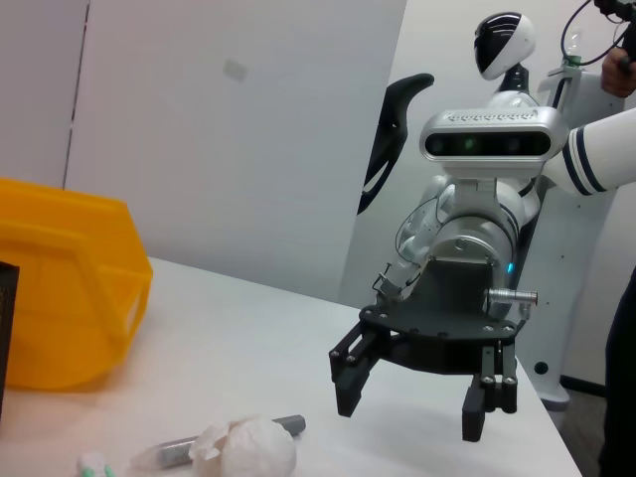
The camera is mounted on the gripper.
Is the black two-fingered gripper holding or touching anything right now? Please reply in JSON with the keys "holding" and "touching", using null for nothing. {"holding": null, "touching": null}
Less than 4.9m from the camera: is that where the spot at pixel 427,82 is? Yes.
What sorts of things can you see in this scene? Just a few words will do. Robot, gripper, yellow bin, crumpled white paper, table
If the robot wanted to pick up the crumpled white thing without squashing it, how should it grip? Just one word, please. Gently
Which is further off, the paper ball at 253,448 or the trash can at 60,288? The trash can.
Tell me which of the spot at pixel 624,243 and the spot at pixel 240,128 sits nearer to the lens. The spot at pixel 240,128.
